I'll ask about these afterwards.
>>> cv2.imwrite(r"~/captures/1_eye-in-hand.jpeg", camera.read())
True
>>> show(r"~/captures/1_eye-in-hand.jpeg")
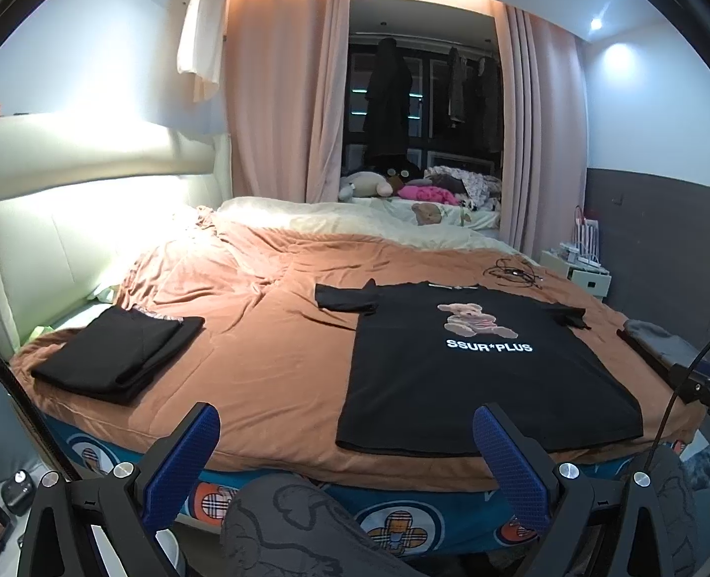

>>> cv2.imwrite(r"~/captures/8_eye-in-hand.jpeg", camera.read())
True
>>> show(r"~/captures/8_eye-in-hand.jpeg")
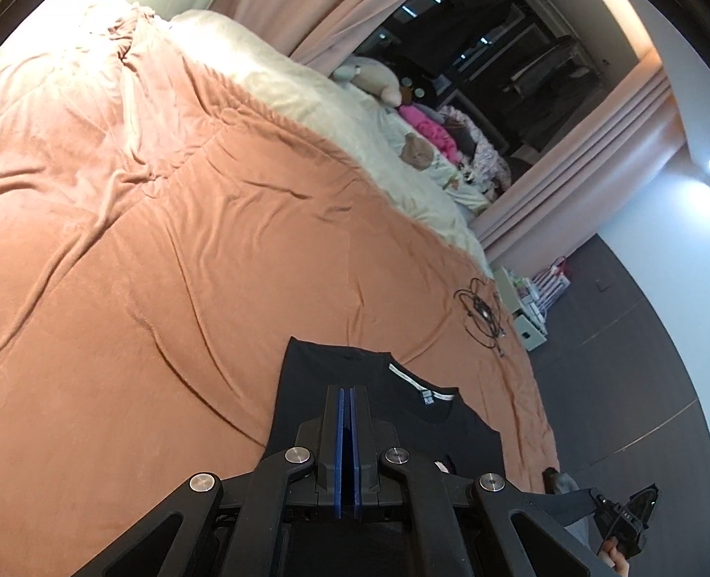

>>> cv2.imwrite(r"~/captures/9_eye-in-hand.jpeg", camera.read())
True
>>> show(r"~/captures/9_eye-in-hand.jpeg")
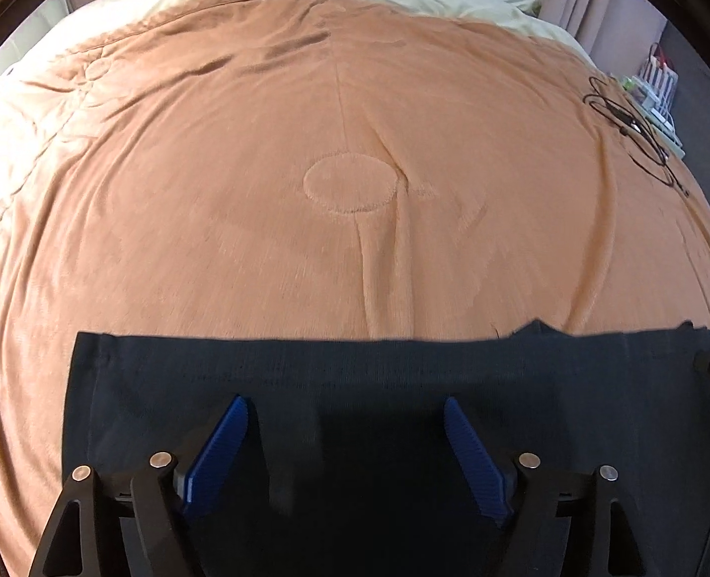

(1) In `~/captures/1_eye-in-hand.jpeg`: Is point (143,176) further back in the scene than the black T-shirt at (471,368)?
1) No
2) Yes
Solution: 2
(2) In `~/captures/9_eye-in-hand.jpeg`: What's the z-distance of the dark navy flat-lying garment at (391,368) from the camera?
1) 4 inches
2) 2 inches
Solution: 1
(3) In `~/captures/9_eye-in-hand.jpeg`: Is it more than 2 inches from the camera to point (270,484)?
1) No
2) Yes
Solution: 2
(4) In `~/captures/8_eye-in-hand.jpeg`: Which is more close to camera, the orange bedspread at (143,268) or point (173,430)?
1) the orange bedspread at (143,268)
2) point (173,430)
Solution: 2
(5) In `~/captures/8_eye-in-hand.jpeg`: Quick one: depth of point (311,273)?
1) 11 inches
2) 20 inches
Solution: 2
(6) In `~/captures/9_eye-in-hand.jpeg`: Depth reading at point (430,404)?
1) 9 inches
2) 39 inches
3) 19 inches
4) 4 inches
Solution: 4
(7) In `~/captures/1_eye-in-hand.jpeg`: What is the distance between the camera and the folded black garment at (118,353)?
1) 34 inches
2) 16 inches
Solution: 2
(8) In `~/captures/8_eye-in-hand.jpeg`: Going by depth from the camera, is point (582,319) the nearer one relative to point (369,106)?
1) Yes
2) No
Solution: 2
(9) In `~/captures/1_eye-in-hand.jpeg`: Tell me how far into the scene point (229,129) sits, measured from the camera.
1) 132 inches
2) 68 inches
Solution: 2
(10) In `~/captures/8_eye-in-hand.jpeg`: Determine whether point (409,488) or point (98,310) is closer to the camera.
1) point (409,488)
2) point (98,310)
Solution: 1
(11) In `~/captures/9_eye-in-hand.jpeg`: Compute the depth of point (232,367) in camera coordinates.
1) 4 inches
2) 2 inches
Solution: 1
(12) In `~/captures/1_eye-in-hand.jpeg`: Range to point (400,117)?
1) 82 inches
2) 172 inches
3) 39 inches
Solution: 1
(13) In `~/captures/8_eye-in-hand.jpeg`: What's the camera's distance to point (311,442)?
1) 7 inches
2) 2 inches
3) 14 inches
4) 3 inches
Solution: 4
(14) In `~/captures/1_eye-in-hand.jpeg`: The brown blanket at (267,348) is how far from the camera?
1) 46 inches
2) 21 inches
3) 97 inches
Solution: 2
